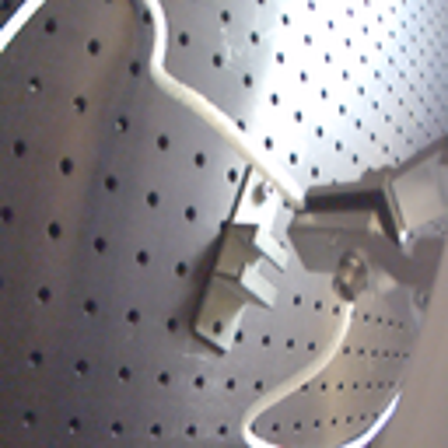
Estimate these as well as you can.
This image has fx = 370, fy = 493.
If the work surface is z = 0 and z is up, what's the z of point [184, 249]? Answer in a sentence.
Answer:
Its height is 0.0 centimeters.
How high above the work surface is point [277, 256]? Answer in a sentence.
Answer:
It's 2.8 centimeters up.
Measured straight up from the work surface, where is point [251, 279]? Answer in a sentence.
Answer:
It's 2.8 centimeters up.
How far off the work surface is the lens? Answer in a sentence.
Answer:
The camera is at 18.3 centimeters.
